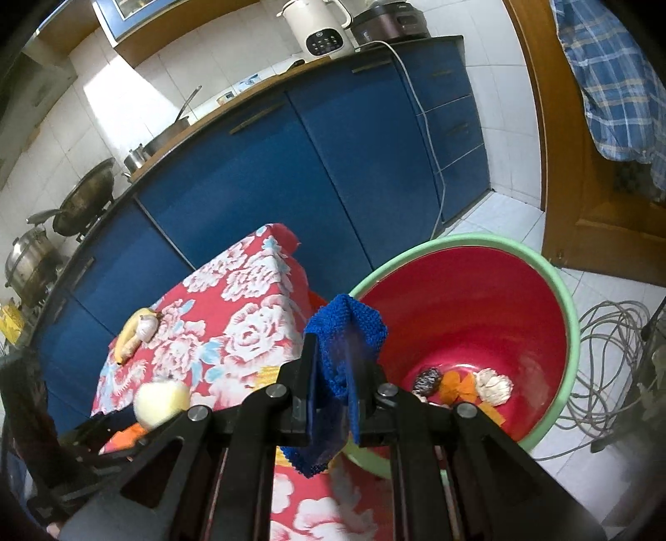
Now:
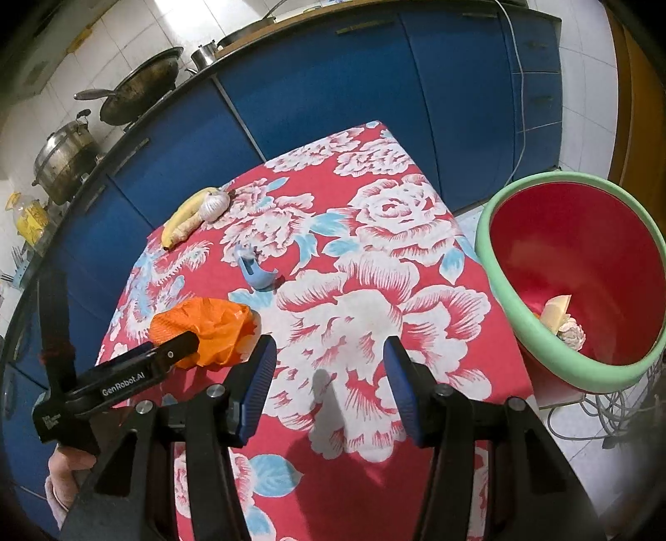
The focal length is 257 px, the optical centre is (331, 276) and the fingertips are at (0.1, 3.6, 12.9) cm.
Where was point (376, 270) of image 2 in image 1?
[230, 395]
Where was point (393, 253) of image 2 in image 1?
[242, 380]
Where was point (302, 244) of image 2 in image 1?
[194, 370]
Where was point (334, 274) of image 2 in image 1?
[208, 397]
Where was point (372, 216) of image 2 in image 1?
[235, 345]
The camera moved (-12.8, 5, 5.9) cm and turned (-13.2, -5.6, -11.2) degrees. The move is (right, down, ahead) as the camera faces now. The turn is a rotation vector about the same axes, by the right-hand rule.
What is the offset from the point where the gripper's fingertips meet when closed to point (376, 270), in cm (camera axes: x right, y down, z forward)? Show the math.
Same point in image 1: (230, 395)
Lens distortion: too large to triangulate
Depth by eye ≈ 19.4 cm
Right of the camera = (x − centre x) × depth ÷ focal length = (376 − 331) × 19.4 ÷ 257 = 3.4 cm
Down from the camera = (y − centre y) × depth ÷ focal length = (270 − 276) × 19.4 ÷ 257 = -0.5 cm
From the fingertips = (right, down, depth) − fingertips = (3.4, -0.5, 19.4) − (0.1, 3.6, 12.9) = (3.3, -4.1, 6.5) cm
Is that point where the fingertips would close? no
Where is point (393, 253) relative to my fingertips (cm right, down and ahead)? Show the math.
Same point in image 1: (242, 380)
Lens distortion: too large to triangulate
Depth by eye ≈ 19.7 cm
Right of the camera ≈ 4.9 cm
Down from the camera ≈ -1.8 cm
From the fingertips = (right, down, depth) − fingertips = (4.9, -1.8, 19.7) − (0.1, 3.6, 12.9) = (4.8, -5.4, 6.8) cm
Is that point where the fingertips would close? no
